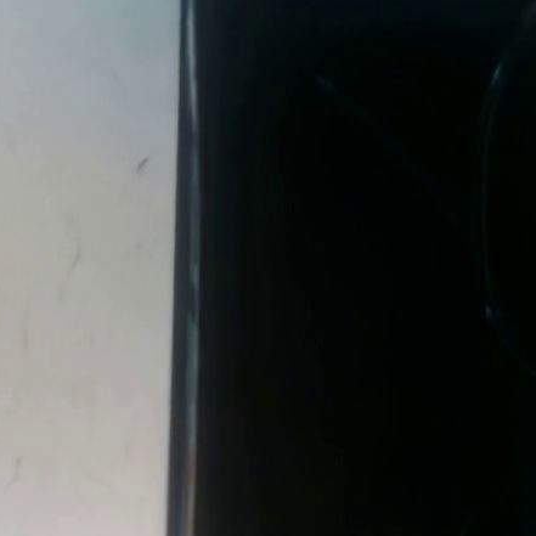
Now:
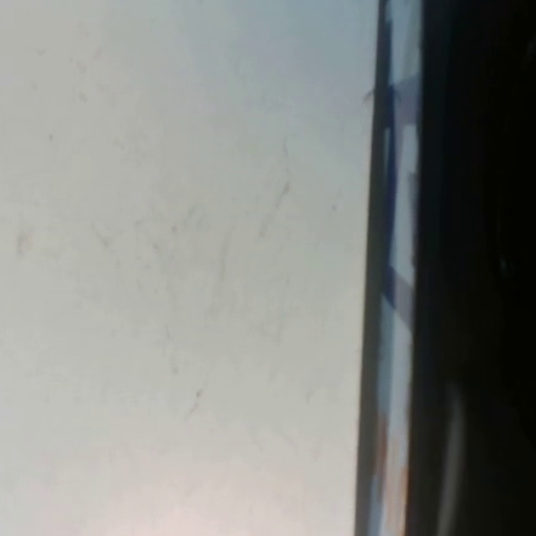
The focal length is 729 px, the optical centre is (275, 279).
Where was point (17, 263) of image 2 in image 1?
out of view
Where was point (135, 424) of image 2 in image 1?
out of view
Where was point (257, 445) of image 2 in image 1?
[81, 503]
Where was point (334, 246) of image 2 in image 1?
[132, 301]
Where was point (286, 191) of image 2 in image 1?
[78, 256]
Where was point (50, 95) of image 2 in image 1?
out of view
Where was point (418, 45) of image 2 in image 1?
[179, 114]
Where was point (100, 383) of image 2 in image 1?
out of view
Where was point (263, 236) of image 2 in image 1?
[61, 300]
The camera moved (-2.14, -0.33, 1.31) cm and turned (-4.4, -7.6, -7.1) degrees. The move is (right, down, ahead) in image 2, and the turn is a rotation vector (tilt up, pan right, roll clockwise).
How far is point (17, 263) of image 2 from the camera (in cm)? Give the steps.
In image 1: out of view, so can't triangulate
Depth by eye ≈ 14.8 cm
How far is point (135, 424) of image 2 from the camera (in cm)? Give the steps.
In image 1: out of view, so can't triangulate
Depth by eye ≈ 15.4 cm
